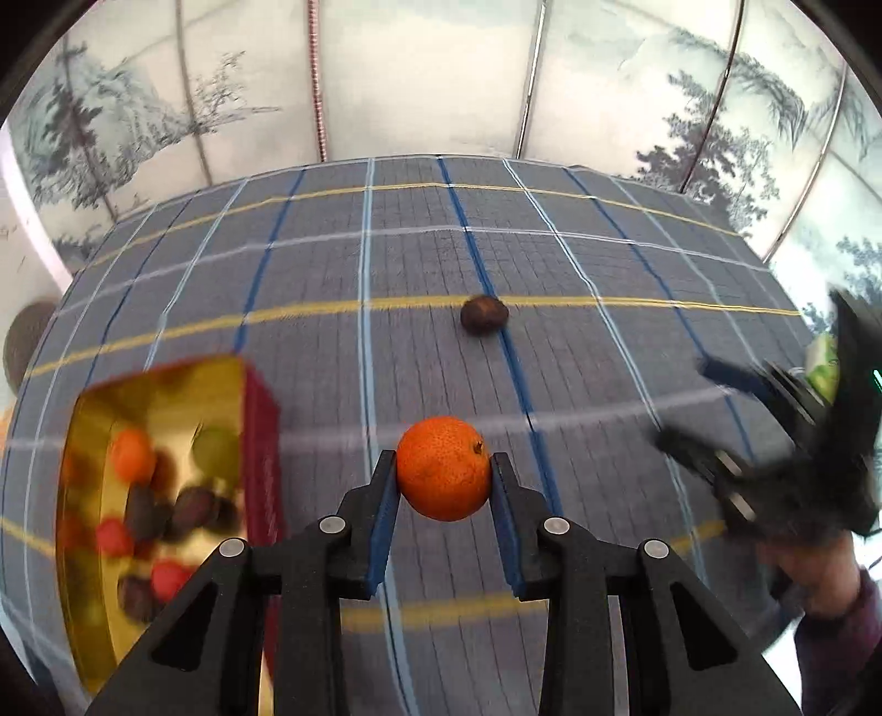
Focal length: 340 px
In terms of distance from the viewer, the orange mandarin is, compared with the dark brown wrinkled fruit located at x=484, y=314, closer.
In this shot, the vertical image direction of the dark brown wrinkled fruit located at x=484, y=314 with respect to the orange mandarin is up.
